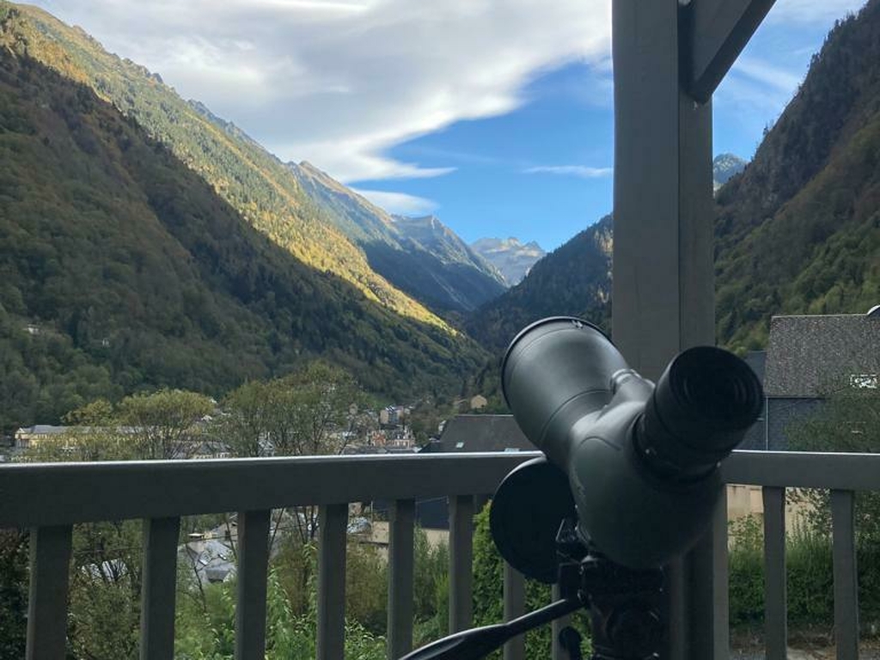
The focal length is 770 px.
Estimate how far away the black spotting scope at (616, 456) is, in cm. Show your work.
Endpoints: (503, 394), (762, 394)
Physical size ≈ 21.0 cm
Size in the image = 762 − 503 = 259 px
Distance from the camera = focal length × physical size ÷ size in the image = 770 × 21.0 ÷ 259 = 62.4 cm
